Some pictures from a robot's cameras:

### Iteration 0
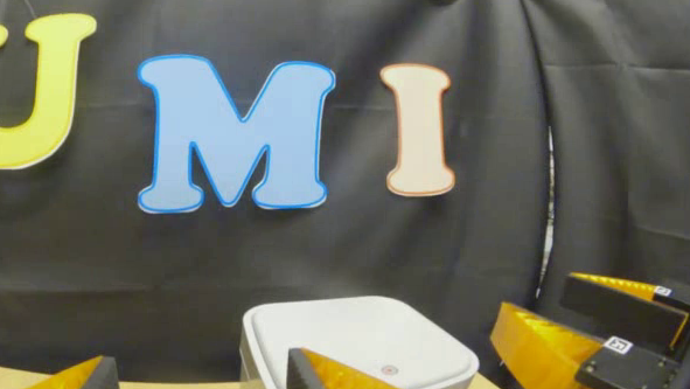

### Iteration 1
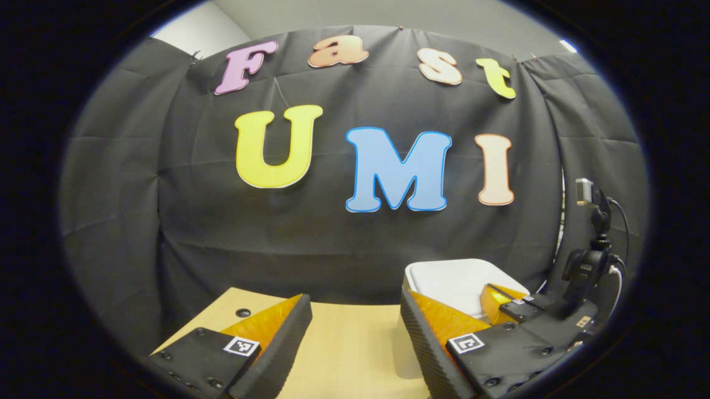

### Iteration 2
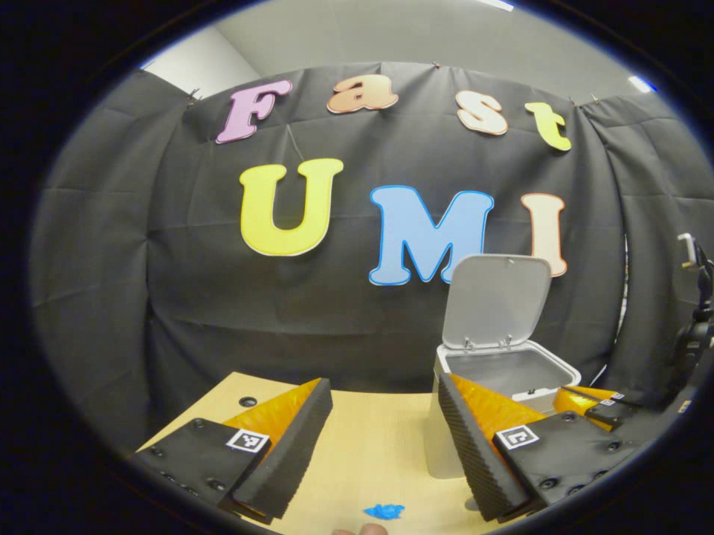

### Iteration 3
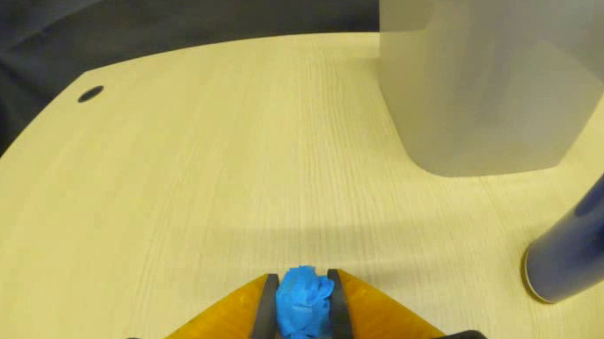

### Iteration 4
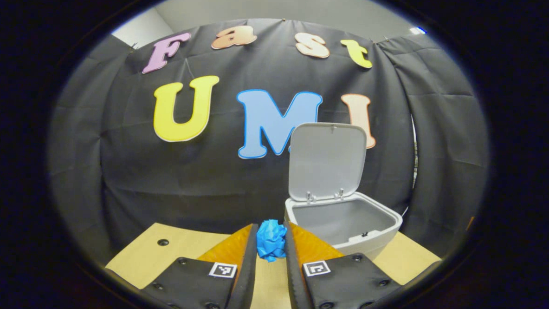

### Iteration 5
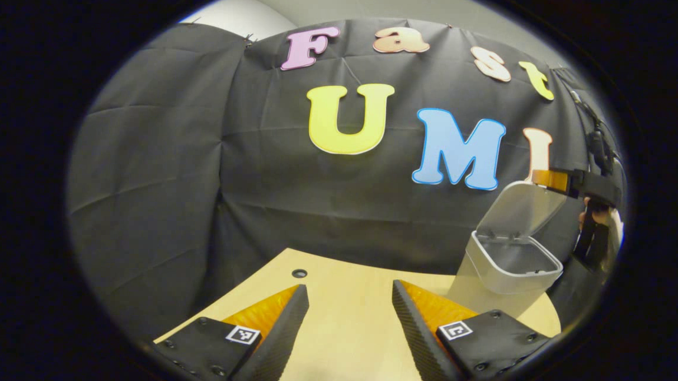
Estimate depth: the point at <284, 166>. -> 77.1 centimeters.
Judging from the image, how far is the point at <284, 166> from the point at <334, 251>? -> 46.2 centimeters.
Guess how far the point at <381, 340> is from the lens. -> 31.5 centimeters.
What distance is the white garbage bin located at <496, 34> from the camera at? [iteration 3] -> 10.1 centimeters.
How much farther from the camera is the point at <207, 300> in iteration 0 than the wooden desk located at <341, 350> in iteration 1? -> 24.9 centimeters.
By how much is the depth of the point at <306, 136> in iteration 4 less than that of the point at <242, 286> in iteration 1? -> 35.6 centimeters.
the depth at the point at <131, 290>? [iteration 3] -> 15.6 centimeters.
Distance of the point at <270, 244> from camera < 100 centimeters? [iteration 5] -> Yes.
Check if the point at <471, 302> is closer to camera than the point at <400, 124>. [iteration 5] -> Yes.
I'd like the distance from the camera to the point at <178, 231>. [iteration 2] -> 73.5 centimeters.
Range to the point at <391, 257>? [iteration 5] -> 68.9 centimeters.
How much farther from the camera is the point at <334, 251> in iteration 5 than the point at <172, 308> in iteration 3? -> 60.9 centimeters.
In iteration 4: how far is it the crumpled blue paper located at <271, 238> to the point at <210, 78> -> 71.7 centimeters.
